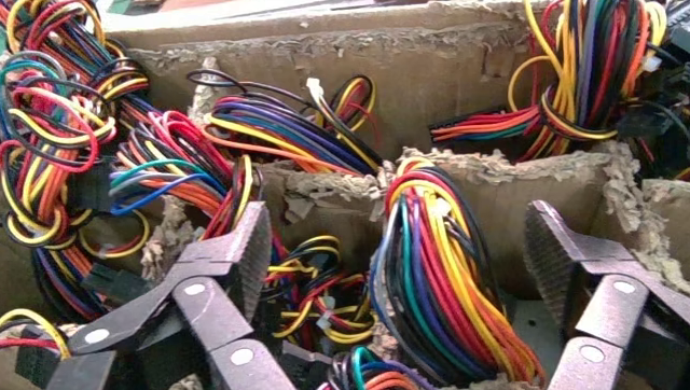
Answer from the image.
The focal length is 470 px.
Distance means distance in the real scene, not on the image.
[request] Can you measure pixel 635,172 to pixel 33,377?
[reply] 232 mm
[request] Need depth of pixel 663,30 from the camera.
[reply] 165 mm
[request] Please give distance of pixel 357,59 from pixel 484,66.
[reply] 65 mm
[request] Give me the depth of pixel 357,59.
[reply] 241 mm
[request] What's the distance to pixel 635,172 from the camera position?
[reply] 175 mm
